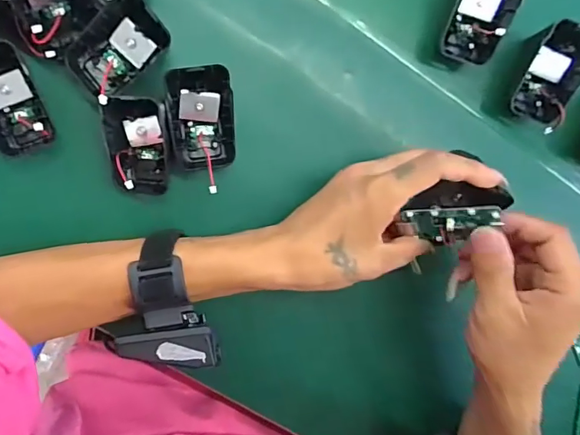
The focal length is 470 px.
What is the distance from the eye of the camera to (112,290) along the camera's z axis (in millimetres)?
290

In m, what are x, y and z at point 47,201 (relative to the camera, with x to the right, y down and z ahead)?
(-0.182, -0.012, 0.334)

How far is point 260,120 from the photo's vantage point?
354 millimetres

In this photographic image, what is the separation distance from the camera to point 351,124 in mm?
369

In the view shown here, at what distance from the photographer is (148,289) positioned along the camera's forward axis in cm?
28.5

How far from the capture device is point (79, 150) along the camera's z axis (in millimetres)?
332

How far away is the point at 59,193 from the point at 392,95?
0.268 meters

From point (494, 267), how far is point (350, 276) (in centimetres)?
8.8

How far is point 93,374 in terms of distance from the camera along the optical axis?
45.1cm

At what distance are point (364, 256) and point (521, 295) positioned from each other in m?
0.104

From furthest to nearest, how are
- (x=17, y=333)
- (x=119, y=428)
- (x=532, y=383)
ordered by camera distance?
(x=119, y=428) > (x=532, y=383) > (x=17, y=333)

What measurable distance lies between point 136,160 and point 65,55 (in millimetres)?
82

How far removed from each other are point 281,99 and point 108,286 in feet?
0.605

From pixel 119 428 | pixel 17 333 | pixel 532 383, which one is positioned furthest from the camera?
pixel 119 428

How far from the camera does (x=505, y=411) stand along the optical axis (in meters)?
0.329

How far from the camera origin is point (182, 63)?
1.135ft

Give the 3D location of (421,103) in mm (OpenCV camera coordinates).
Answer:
(104, -90, 389)

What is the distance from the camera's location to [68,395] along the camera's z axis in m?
0.421

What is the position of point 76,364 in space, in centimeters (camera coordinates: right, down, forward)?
(-22.7, 15.6, 46.7)

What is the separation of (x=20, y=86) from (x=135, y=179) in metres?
0.096

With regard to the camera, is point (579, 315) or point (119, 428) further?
point (119, 428)

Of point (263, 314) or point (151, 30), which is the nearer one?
point (151, 30)

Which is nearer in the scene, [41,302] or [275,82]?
[41,302]
